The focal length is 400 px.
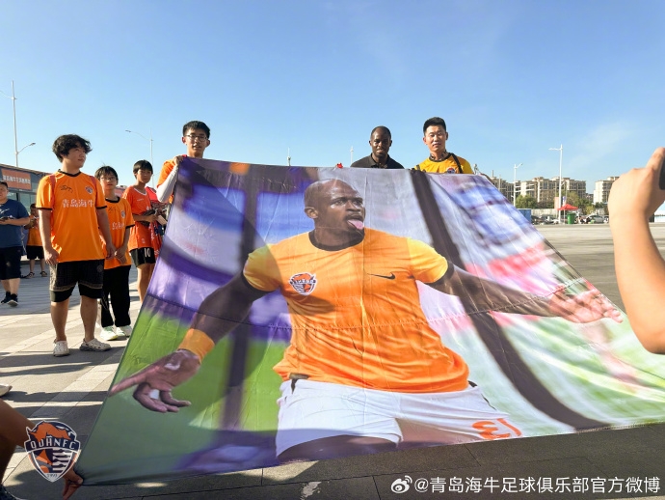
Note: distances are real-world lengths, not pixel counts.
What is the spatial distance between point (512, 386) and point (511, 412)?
234mm

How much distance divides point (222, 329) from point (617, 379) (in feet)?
7.26

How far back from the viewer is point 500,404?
200 centimetres

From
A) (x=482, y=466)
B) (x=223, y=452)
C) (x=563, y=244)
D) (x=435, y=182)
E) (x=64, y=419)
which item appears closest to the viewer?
(x=223, y=452)

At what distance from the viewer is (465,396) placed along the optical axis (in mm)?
2061

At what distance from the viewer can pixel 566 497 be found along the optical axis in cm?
173

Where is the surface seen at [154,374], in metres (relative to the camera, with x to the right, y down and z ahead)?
(-0.88, 0.61, 2.00)

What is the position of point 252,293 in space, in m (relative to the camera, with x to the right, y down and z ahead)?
(-0.51, 0.28, 2.57)

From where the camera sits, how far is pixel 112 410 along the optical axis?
178cm

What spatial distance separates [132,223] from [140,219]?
0.09 m

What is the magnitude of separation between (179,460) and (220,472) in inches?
7.0

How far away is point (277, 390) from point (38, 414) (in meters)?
1.78

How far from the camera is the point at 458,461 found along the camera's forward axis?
202 centimetres

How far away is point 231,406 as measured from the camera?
1923mm

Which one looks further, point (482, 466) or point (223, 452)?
point (482, 466)

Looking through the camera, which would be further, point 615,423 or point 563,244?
point 563,244

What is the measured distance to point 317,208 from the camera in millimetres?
3039

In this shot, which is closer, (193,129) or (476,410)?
(476,410)

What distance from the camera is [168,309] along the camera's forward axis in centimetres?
231

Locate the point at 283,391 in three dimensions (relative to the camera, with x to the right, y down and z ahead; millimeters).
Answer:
(-247, 717, 2045)

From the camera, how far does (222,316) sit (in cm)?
241

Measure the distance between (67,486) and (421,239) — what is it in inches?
96.3

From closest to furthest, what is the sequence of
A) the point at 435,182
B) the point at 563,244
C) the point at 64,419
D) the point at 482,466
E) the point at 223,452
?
the point at 223,452
the point at 482,466
the point at 64,419
the point at 435,182
the point at 563,244
